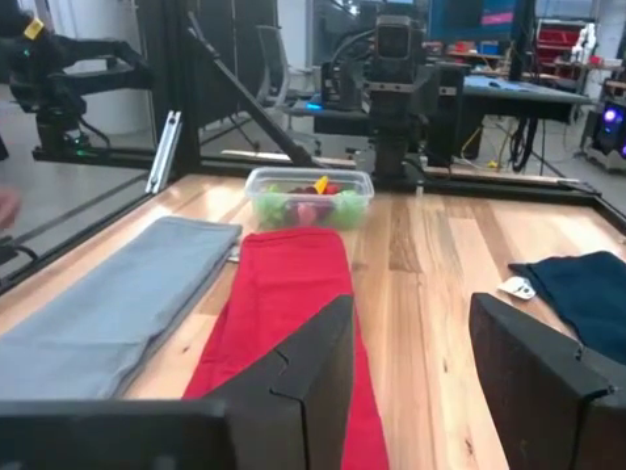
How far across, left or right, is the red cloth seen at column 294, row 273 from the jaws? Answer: left by 9.4 cm
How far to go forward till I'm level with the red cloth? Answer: 30.9 cm
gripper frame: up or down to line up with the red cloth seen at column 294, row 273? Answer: down
